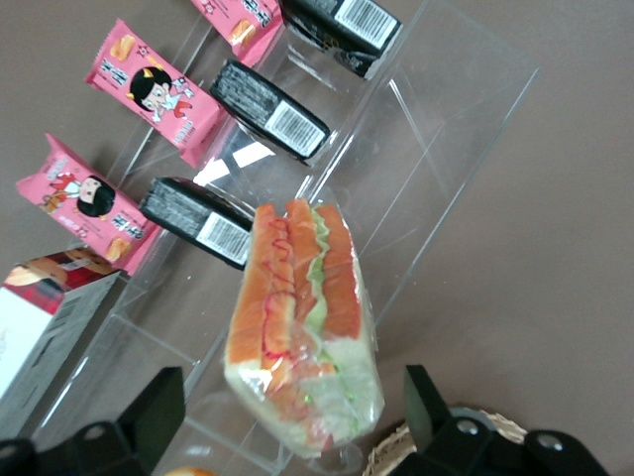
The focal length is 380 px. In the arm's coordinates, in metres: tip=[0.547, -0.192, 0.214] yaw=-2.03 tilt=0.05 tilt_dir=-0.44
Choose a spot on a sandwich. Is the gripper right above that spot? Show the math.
Sandwich: pixel (302, 327)
Spot straight below the gripper: (297, 369)
Gap right in the image ≈ 0.004 m
Gap up in the image ≈ 0.024 m
Image right, in the arm's axes = (cos(yaw), sin(yaw)) = (cos(-2.03), sin(-2.03)) = (-0.443, -0.896)
Image up, in the arm's axes = (-sin(yaw), cos(yaw)) = (0.896, -0.443)
Move = gap right * image right + gap up * image up = 0.004 * (-0.443, -0.896) + 0.024 * (0.896, -0.443) = (0.020, -0.014) m
Target = tip + move = (0.547, -0.192) + (0.020, -0.014) = (0.567, -0.206) m
Length of the move = sqrt(0.020^2 + (-0.014)^2) = 0.024 m
Lined up (within 0.02 m)? 0.024 >= 0.02, so no
